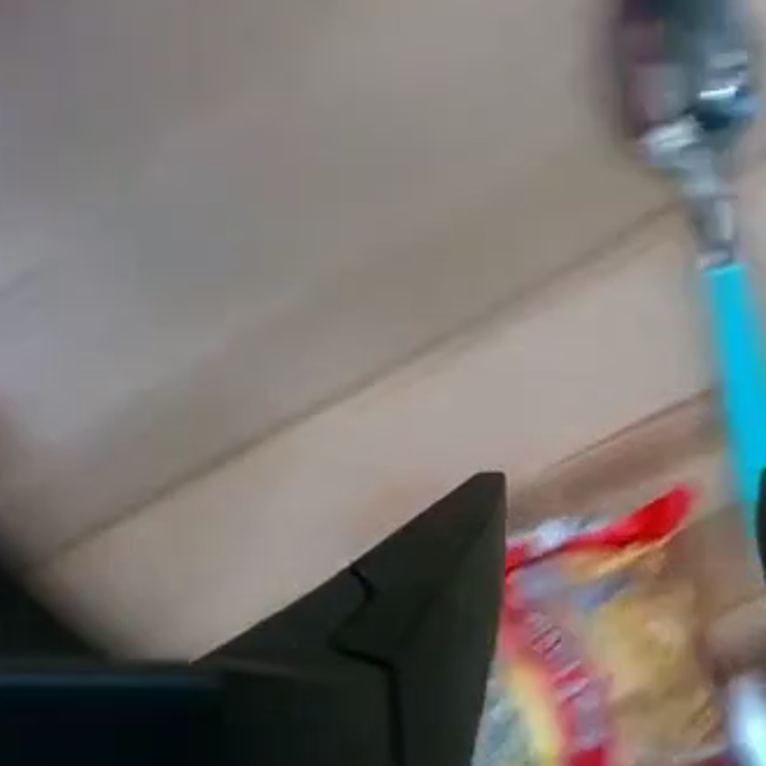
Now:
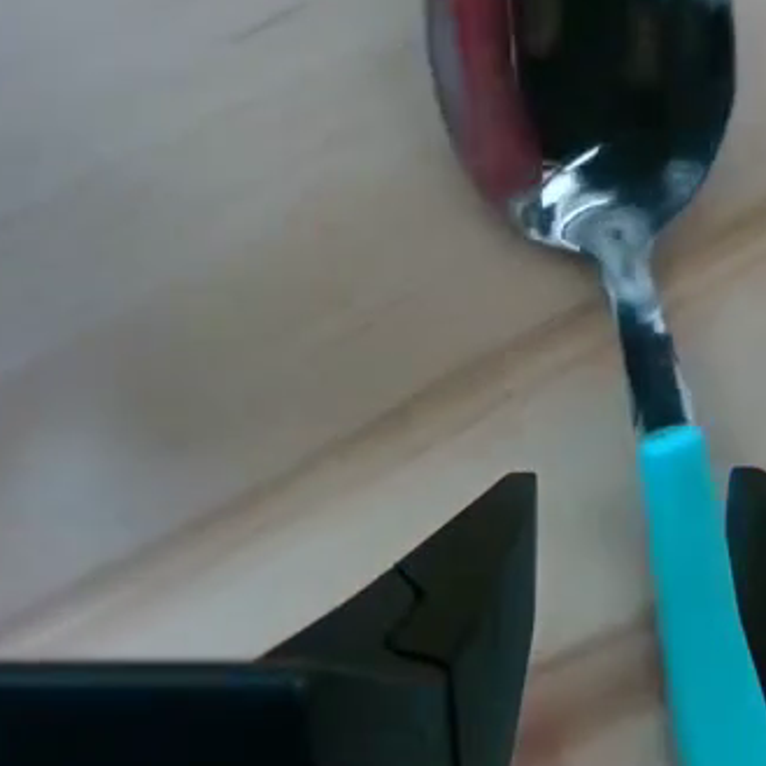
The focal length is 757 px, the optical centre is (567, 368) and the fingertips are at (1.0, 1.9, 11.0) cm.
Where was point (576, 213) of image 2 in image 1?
[669, 149]
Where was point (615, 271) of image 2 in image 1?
[693, 179]
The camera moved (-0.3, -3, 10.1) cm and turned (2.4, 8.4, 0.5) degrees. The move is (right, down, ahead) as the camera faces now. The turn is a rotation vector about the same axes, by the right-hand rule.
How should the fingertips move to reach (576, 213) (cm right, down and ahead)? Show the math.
Same point in image 1: (669, 149)
Lens distortion: small, but the point shifts too little to triangulate reliably
Depth by eye ≈ 9.8 cm
Right of the camera = (x − centre x) × depth ÷ focal length = (576 − 567) × 9.8 ÷ 757 = 0.1 cm
Down from the camera = (y − centre y) × depth ÷ focal length = (213 − 368) × 9.8 ÷ 757 = -2.0 cm
Offset = (right, down, depth) − fingertips = (0.1, -2.0, 9.8) − (1.0, 1.9, 11.0) = (-0.9, -3.9, -1.2) cm
If I closed now, would that point be between the fingertips? no
